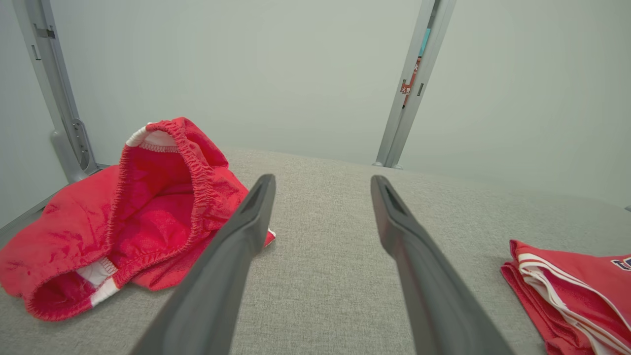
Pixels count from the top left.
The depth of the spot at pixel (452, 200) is 38.5 cm.
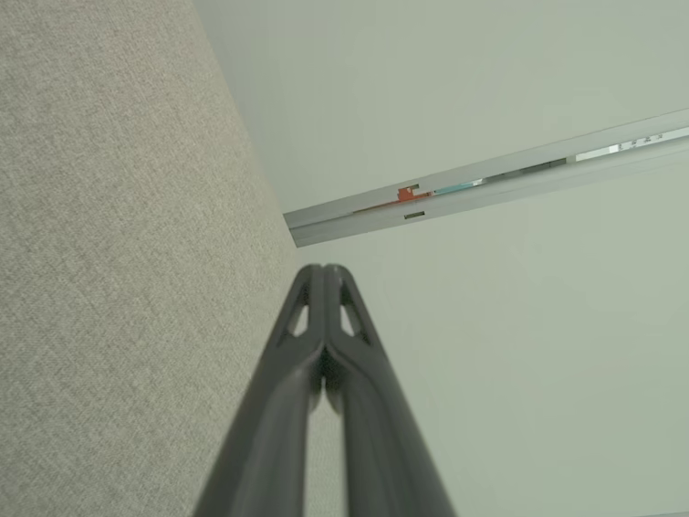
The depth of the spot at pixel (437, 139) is 71.9 cm.
